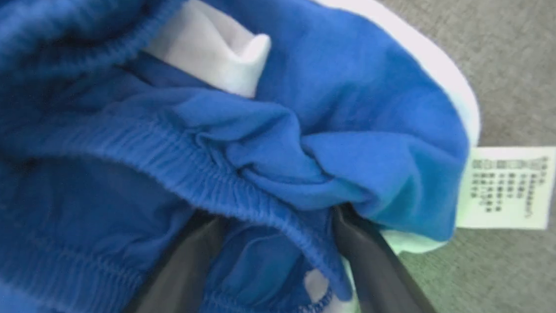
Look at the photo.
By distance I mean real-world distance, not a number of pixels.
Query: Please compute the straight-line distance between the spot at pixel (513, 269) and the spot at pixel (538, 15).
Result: 3.5 inches
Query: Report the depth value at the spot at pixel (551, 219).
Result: 3.1 inches
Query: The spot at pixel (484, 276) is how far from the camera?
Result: 3.3 inches
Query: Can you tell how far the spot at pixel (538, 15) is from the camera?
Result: 3.0 inches
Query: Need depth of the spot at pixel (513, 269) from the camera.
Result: 3.2 inches
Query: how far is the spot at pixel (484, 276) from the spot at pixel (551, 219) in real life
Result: 1.2 inches
